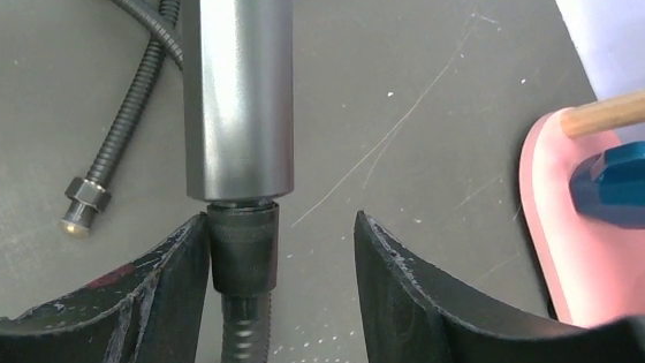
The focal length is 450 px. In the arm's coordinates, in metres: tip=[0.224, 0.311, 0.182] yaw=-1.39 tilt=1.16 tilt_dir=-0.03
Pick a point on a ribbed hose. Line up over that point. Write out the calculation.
Ribbed hose: at (244, 355)
Where the gripper would land: (170, 248)
Offset right in the picture ≈ -0.011 m, after correcting for the viewing angle (in raw pixels, the point is right of the landing spot)
Offset up in the picture ≈ -0.041 m
Picture right, in the arm's axes = (cos(yaw), sin(yaw)) = (cos(-1.39), sin(-1.39)) = (0.180, -0.984)
Picture up, in the arm's axes = (-sin(yaw), cos(yaw)) = (0.984, 0.180)
Move = offset right × picture right + offset up × picture up = -0.011 × (0.180, -0.984) + (-0.041) × (0.984, 0.180) = (-0.042, 0.003) m
New position = tip + move = (0.224, 0.311) + (-0.042, 0.003) = (0.182, 0.314) m
Distance to move = √((-0.042)² + 0.003²) = 0.042 m
Already lined up (within 0.02 m)? 0.042 ≥ 0.02, so no
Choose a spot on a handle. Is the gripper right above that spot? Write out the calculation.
Handle: at (642, 106)
Where the gripper would land: (170, 248)
Offset right in the picture ≈ 0.369 m
Offset up in the picture ≈ 0.126 m
Picture right, in the arm's axes = (cos(yaw), sin(yaw)) = (cos(-1.39), sin(-1.39)) = (0.180, -0.984)
Picture up, in the arm's axes = (-sin(yaw), cos(yaw)) = (0.984, 0.180)
Move = offset right × picture right + offset up × picture up = 0.369 × (0.180, -0.984) + 0.126 × (0.984, 0.180) = (0.190, -0.340) m
New position = tip + move = (0.224, 0.311) + (0.190, -0.340) = (0.414, -0.029) m
Distance to move = √(0.190² + (-0.340)²) = 0.389 m
Lined up (within 0.02 m)? 0.389 ≥ 0.02, so no
